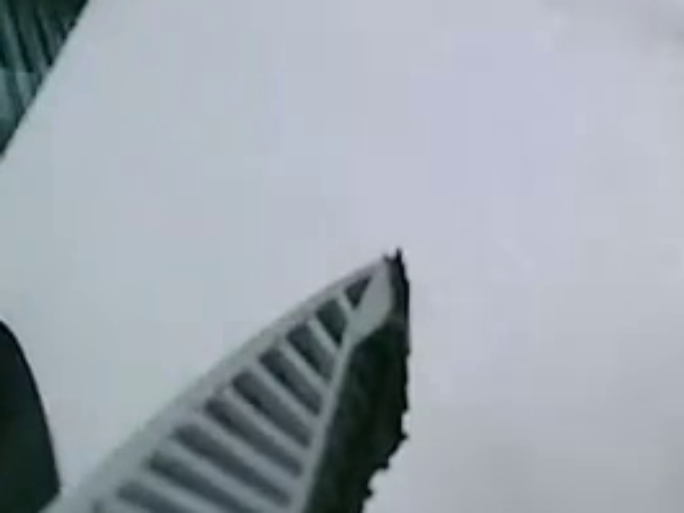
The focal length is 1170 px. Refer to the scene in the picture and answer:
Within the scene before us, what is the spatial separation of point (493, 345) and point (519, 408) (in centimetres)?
1.7

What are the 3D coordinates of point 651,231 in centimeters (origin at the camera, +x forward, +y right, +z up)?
(24.1, 6.5, 0.5)

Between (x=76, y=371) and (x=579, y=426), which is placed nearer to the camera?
(x=579, y=426)

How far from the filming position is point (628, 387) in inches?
9.50

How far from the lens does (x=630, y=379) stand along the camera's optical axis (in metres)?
0.241

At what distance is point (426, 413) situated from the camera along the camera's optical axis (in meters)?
0.288

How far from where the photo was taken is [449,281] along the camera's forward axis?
0.288 m

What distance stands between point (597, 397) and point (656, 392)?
0.015 m

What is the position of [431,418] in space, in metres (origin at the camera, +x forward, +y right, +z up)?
(0.286, 0.022, -0.039)

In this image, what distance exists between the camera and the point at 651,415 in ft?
0.773

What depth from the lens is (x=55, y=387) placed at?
0.441 m

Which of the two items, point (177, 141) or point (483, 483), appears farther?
point (177, 141)

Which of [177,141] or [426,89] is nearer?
[426,89]

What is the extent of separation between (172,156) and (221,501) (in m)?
0.313

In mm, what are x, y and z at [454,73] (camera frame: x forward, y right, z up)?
(297, 29, 47)

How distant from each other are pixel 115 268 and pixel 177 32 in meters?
0.084

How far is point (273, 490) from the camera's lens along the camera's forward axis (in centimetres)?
10.0

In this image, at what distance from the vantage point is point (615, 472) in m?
0.241

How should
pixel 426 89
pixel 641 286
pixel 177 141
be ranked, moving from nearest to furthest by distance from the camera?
pixel 641 286
pixel 426 89
pixel 177 141

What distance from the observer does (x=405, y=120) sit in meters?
0.310

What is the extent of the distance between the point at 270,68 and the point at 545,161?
0.125m

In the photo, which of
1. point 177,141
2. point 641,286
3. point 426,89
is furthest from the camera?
point 177,141

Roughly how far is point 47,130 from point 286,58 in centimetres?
16.0
